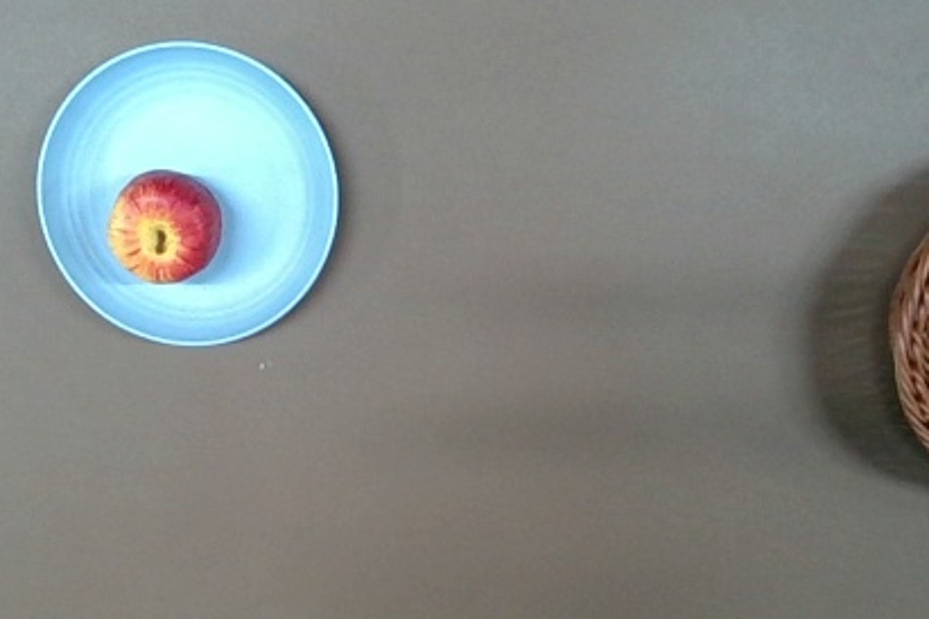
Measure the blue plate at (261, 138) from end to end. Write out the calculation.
Real size ≈ 20.0 cm
Edges: (188, 41), (188, 346)
Apparent size = 346 − 41 = 305 px
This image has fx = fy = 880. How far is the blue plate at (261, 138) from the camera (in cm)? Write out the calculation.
Distance = focal length × real size ÷ apparent size = 880 × 20.0 ÷ 305 = 57.7 cm
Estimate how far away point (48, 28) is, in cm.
57.4
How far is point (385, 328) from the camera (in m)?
0.628
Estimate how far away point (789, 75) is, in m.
0.599
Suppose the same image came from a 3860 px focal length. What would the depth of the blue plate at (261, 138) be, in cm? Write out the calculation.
Distance = focal length × real size ÷ apparent size = 3860 × 20.0 ÷ 305 = 253.1 cm
